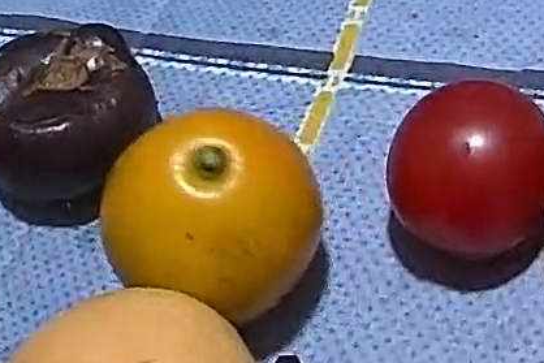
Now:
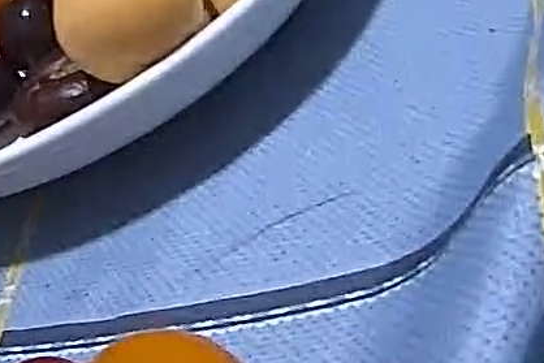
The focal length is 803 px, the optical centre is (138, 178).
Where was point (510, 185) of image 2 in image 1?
out of view
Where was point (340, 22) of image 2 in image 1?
out of view
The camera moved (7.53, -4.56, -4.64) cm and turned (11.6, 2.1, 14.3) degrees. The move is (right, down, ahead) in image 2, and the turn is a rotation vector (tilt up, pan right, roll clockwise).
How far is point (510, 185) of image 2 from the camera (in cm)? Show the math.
In image 1: out of view, so can't triangulate
Depth by eye ~ 14.5 cm
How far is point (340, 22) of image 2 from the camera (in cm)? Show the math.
In image 1: out of view, so can't triangulate
Depth by eye ~ 23.9 cm
